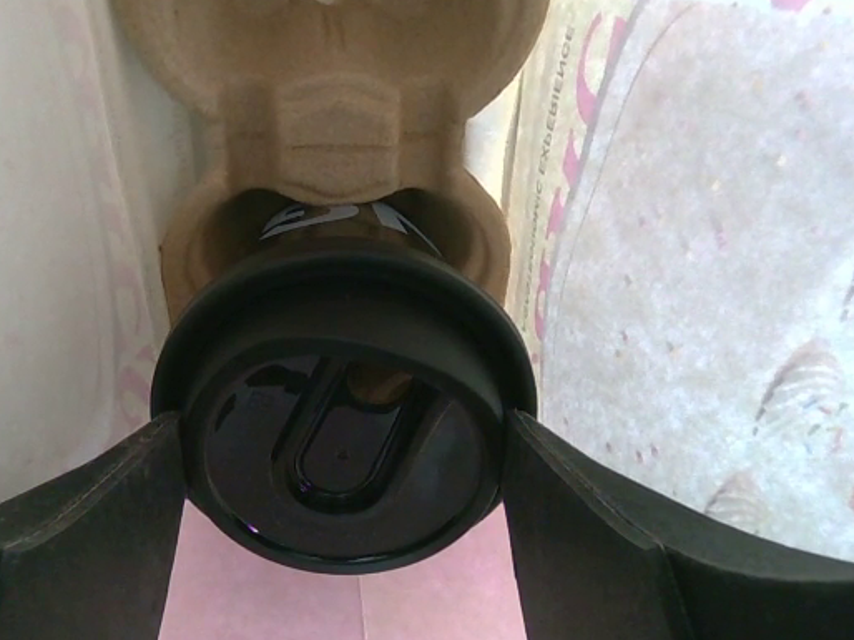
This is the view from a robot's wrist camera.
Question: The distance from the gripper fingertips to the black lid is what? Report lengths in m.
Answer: 0.026 m.

